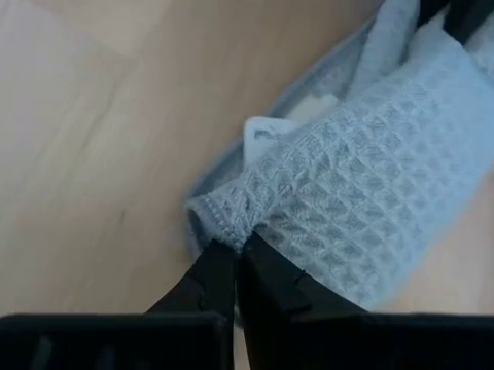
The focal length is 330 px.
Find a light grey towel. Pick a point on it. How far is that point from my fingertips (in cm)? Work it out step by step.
Where the fingertips would meet: at (229, 246), depth: about 11.0 cm
Light grey towel: at (350, 195), depth: about 11.3 cm
Ahead = object depth - fingertip depth = 11.3 - 11.0 = 0.3 cm
Right of the fingertips: about 4.1 cm
Down from the fingertips: about -1.7 cm
Distance = sqrt(ahead^2 + right^2 + down^2) = sqrt(0.3^2 + 4.1^2 + (-1.7)^2) = 4.4 cm
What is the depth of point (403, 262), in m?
0.119
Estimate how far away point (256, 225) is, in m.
0.104
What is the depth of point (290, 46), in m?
0.136
